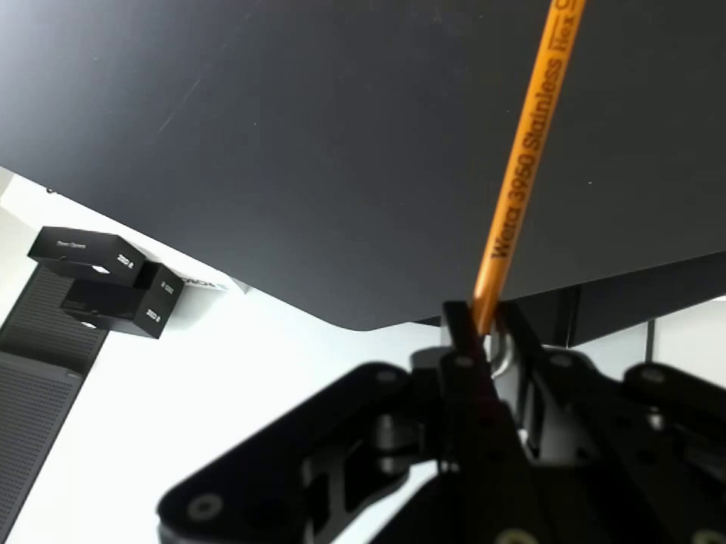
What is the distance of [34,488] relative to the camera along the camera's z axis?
1272 mm

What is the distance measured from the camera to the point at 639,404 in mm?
105

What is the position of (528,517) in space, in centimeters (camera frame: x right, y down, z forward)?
(2.2, 3.3, 7.3)

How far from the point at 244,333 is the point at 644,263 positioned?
0.966 metres

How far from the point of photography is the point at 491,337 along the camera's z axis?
167 millimetres

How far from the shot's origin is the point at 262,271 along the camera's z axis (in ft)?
2.584

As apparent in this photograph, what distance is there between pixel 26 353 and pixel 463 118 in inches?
55.27

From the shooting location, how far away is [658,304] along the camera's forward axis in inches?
33.76

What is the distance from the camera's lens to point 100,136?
56.8cm

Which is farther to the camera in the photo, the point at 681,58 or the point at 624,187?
the point at 624,187

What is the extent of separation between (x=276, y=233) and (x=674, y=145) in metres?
0.433

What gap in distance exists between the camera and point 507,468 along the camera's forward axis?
0.085 meters

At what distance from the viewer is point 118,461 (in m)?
1.249

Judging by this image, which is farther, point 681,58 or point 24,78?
point 24,78

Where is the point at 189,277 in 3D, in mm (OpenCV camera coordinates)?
(-418, 14, 1357)

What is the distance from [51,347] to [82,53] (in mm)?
1158

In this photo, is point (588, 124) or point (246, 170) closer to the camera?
point (588, 124)
